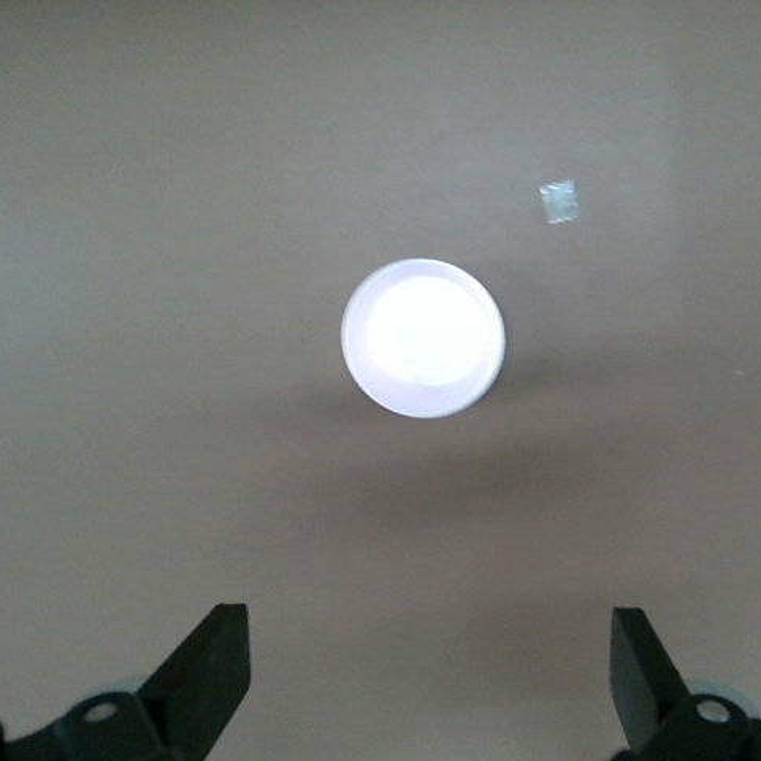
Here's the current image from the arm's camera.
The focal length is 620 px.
[INFO] end effector approach offset of the white round plastic bowl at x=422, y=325: 34.1cm
[INFO] required vertical end effector shift to the white round plastic bowl, wrist frame: 8.2cm up
